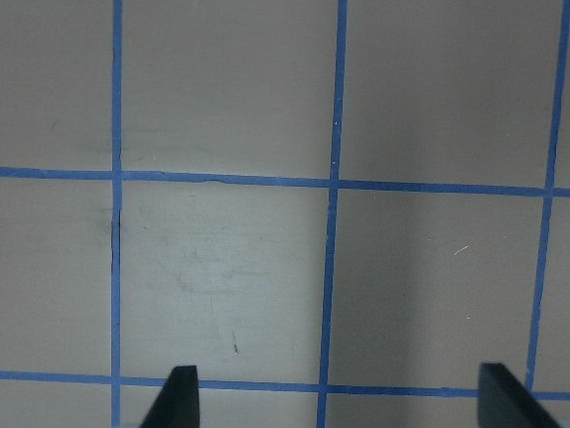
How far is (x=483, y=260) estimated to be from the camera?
51.4 centimetres

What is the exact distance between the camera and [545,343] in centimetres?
52.3

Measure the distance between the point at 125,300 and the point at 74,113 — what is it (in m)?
0.215

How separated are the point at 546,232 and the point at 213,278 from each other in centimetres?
38.1

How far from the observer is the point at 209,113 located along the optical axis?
0.505 meters

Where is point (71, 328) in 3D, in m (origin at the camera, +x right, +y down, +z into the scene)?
(-0.245, 0.131, 0.537)

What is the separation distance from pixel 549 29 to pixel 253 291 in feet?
1.427

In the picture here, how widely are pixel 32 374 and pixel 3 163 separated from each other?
9.65 inches

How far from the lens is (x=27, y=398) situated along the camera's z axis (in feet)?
1.798

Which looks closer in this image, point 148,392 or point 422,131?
point 422,131

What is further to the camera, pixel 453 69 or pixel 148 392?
pixel 148 392

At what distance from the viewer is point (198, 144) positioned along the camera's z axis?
0.509 meters

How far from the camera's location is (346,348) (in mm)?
530

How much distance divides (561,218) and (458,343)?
183 mm

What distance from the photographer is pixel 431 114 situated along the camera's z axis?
0.498 metres

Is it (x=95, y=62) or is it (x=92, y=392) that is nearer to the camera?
(x=95, y=62)

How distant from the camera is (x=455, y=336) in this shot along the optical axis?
0.525 metres

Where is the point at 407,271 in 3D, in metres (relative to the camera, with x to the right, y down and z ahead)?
(0.139, 0.065, 0.518)

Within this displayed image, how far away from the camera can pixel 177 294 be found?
529 mm

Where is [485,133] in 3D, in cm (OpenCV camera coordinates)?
(22.1, -8.9, 49.8)

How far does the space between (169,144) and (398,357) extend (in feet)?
1.168
